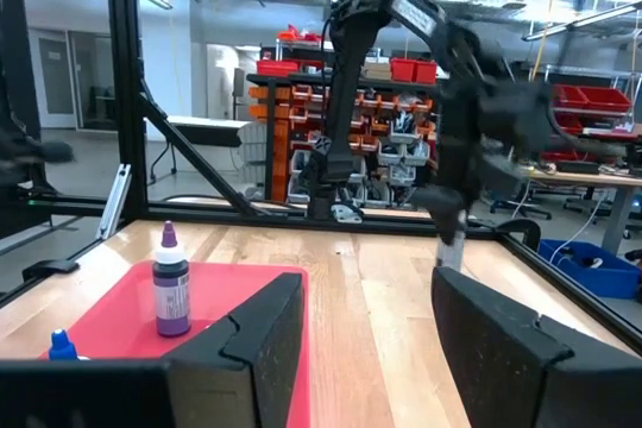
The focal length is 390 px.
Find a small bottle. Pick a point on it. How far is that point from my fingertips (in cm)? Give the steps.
Where the fingertips would meet: pixel (367, 280), depth ≈ 10.9 cm
Small bottle: pixel (170, 266), depth ≈ 37.9 cm
Forward = object depth - fingertip depth = 37.9 - 10.9 = 27.0 cm
Right of the fingertips ≈ -16.7 cm
Down from the fingertips ≈ 3.3 cm
Straight-line distance = √(forward² + right² + down²) = √(27.0² + (-16.7)² + 3.3²) = 31.9 cm
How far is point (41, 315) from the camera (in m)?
0.420
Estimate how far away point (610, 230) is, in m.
2.591
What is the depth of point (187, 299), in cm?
40.4
